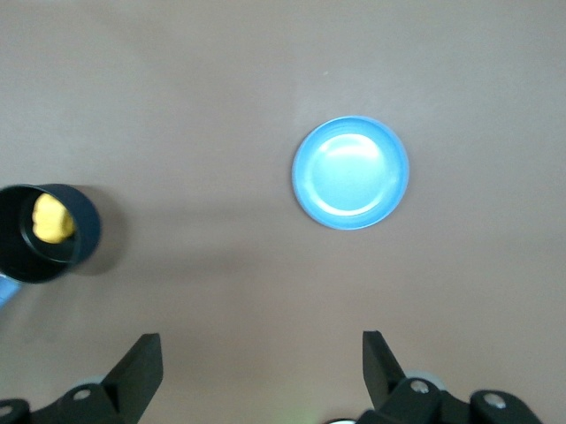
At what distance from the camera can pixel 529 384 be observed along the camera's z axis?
26.79 inches

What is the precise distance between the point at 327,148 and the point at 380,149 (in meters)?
0.094

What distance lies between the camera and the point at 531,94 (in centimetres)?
58.5

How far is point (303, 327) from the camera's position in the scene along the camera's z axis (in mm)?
673

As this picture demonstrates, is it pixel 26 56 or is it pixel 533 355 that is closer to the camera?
pixel 26 56

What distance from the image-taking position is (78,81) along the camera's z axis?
23.74 inches

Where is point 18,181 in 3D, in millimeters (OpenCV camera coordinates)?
(-502, -60, 637)

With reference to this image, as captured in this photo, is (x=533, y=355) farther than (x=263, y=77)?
Yes

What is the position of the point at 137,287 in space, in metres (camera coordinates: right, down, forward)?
(-0.289, 0.146, 0.668)

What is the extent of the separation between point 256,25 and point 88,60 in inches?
11.84

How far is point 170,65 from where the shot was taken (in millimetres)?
594

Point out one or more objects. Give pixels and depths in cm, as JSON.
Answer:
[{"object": "pot", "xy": [86, 225], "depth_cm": 58.6}]

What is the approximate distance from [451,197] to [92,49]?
691 mm

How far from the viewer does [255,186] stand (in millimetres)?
627

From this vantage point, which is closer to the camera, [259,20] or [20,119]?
[259,20]

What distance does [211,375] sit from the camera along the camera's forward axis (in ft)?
2.287

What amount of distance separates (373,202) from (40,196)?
2.016 ft

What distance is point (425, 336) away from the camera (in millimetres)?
669
